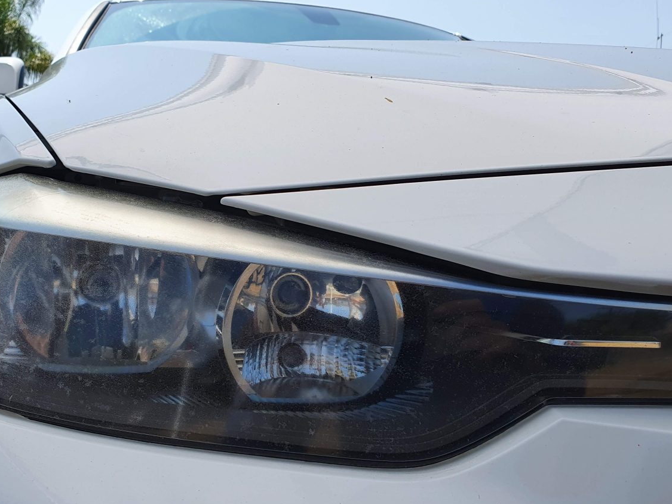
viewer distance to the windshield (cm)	272
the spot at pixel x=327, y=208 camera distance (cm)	119
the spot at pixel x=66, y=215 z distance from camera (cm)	123
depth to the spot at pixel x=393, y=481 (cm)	114
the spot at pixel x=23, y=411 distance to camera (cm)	119
